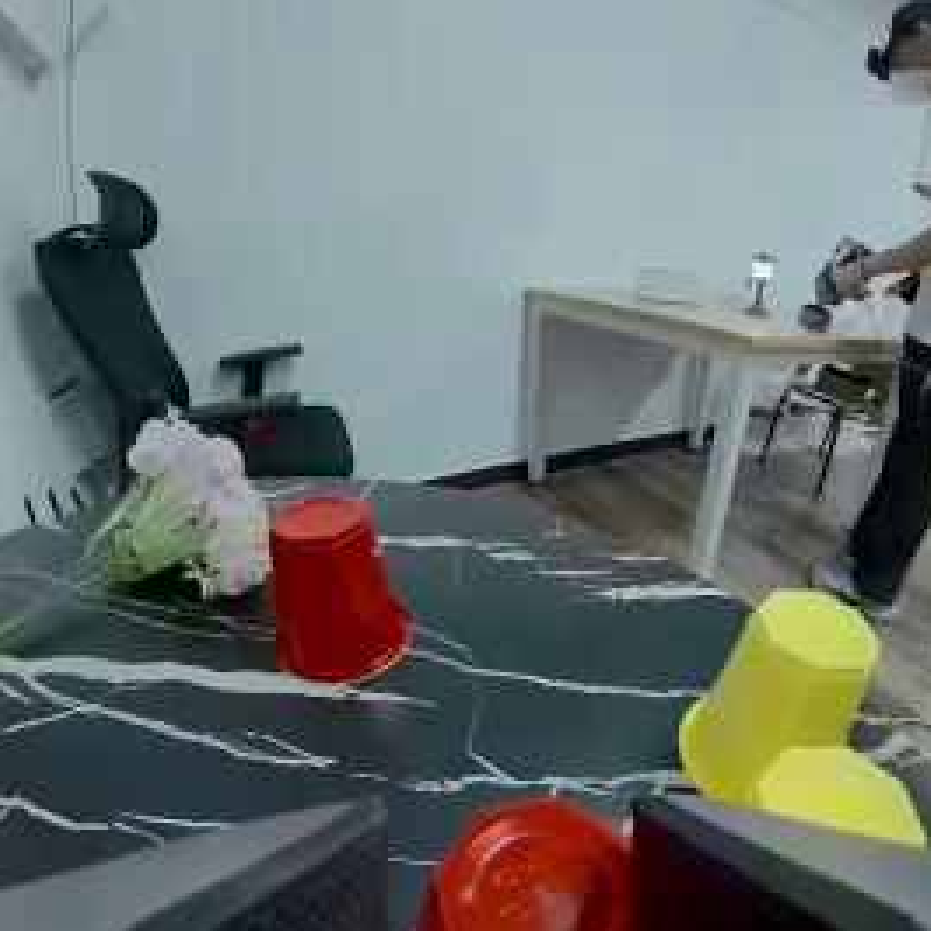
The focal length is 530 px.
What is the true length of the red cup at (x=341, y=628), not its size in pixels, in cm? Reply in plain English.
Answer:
The real-world length of the red cup at (x=341, y=628) comes to approximately 9.2 centimeters.
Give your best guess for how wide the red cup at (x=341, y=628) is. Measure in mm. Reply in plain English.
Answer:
The real width of the red cup at (x=341, y=628) is roughly 54 millimeters.
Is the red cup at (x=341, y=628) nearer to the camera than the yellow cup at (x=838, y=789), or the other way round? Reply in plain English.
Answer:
Depth-wise, of the yellow cup at (x=838, y=789) and the red cup at (x=341, y=628), the nearer is the yellow cup.
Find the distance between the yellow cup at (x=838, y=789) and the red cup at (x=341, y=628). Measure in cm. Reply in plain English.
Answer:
Measured point to point, the yellow cup at (x=838, y=789) and the red cup at (x=341, y=628) are 21.2 centimeters apart.
